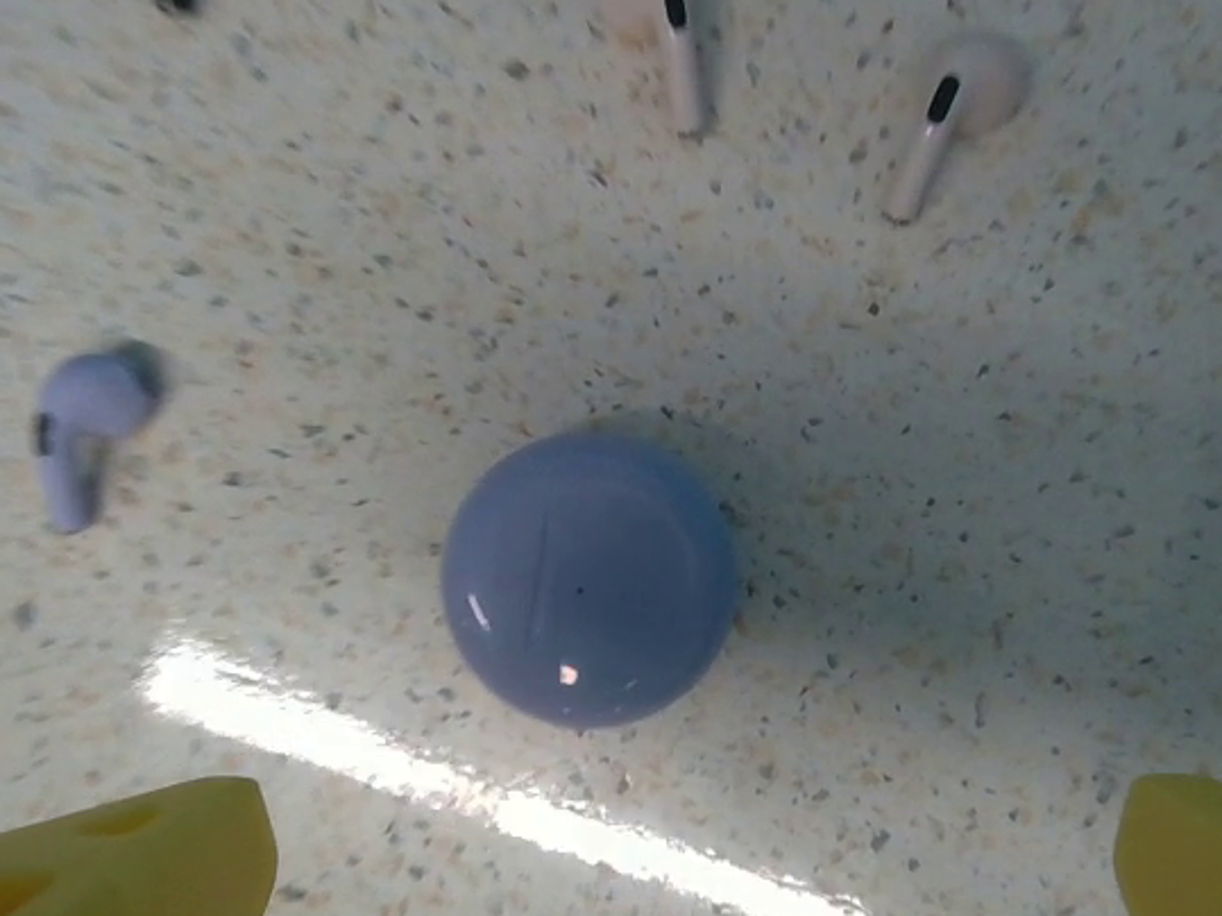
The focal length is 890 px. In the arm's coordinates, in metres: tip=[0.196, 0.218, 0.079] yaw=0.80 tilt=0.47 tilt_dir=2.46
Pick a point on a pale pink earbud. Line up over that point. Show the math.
Pale pink earbud: at (976, 73)
Where the gripper would land: (708, 686)
Offset right in the image ~ 0.047 m
Offset up in the image ~ 0.105 m
Image right, in the arm's axes = (cos(yaw), sin(yaw)) = (cos(0.80), sin(0.80)) = (0.697, 0.717)
Image up, in the arm's axes = (-sin(yaw), cos(yaw)) = (-0.717, 0.697)
Move = offset right * image right + offset up * image up = 0.047 * (0.697, 0.717) + 0.105 * (-0.717, 0.697) = (-0.043, 0.107) m
Target = tip + move = (0.196, 0.218) + (-0.043, 0.107) = (0.153, 0.325) m
Length of the move = sqrt((-0.043)**2 + 0.107**2) = 0.115 m
Already lined up (within 0.02 m)? 0.115 >= 0.02, so no
